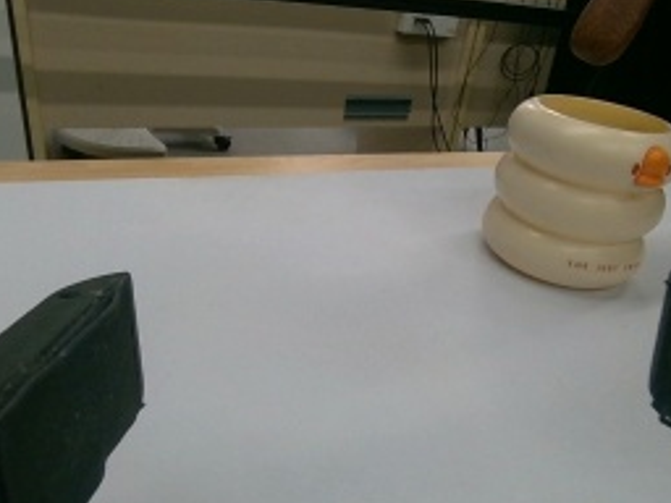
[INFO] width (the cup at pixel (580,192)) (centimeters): 10
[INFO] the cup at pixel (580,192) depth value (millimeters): 319
